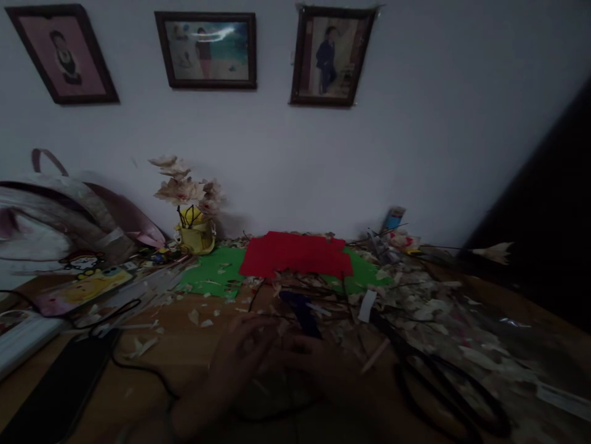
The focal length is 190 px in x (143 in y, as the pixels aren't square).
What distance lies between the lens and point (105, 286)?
374mm

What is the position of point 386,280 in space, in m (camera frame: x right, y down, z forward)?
(0.222, 0.197, 0.534)

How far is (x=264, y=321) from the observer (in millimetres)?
262

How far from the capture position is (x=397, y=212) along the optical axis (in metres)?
0.68

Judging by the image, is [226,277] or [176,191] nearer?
[176,191]

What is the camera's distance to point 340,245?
62.9 centimetres

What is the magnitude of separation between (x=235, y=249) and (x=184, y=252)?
15.0 centimetres

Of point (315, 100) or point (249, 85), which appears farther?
point (315, 100)

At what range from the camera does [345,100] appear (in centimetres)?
48.8

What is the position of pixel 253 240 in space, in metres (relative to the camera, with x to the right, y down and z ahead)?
(-0.137, 0.080, 0.592)

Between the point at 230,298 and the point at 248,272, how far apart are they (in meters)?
0.10

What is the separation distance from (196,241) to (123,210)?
297mm

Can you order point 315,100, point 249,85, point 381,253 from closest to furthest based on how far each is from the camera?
point 249,85 < point 315,100 < point 381,253

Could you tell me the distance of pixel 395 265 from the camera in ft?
2.02

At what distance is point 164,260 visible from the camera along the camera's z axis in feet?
1.62

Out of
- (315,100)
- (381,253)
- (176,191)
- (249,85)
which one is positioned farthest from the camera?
(381,253)

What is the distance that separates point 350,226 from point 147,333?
0.66 m

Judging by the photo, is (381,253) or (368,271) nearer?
(368,271)

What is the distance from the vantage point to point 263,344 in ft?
0.80

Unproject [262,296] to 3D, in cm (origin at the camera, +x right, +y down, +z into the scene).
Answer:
(-7.8, 22.5, 43.4)

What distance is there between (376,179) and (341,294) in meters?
0.47

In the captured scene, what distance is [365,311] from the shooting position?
413mm

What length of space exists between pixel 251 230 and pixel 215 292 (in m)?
0.31
